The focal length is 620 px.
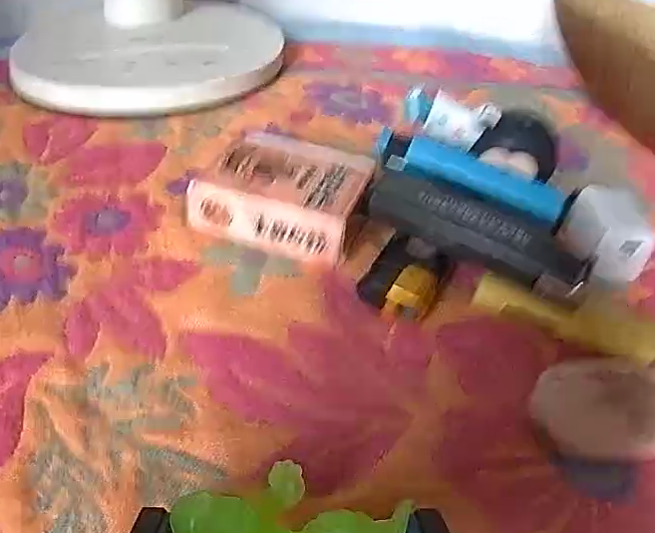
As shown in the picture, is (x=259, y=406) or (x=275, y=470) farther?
(x=259, y=406)

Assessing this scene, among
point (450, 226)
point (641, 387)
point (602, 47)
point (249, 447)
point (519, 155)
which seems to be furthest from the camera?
point (602, 47)

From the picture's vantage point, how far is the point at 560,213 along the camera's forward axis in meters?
0.231

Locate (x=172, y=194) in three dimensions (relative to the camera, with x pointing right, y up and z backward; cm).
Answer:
(-5.8, 2.8, -22.6)

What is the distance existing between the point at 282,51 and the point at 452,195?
0.545 ft

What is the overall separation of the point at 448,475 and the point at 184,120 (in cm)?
20.1

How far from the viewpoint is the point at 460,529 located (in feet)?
0.441

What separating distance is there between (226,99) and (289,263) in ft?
0.417

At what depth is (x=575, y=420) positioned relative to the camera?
0.518ft

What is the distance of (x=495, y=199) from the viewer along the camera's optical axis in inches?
9.27

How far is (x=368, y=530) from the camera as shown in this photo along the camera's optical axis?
0.108 m

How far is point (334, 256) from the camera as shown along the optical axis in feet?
0.656

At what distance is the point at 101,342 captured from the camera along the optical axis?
165 mm

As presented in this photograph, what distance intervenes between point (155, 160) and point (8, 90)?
11.6 centimetres

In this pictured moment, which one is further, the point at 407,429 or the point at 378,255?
the point at 378,255

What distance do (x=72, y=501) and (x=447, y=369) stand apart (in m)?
0.110

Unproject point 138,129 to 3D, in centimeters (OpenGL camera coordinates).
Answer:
(-8.4, 6.4, -26.4)

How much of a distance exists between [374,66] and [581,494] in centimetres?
28.1

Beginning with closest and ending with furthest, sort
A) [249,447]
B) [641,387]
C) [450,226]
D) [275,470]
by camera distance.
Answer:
[275,470], [249,447], [641,387], [450,226]

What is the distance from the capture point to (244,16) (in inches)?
14.21

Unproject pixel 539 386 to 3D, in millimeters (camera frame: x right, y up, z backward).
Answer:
(62, -33, -167)

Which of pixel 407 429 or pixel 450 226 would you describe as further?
pixel 450 226

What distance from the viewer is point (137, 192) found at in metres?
0.224
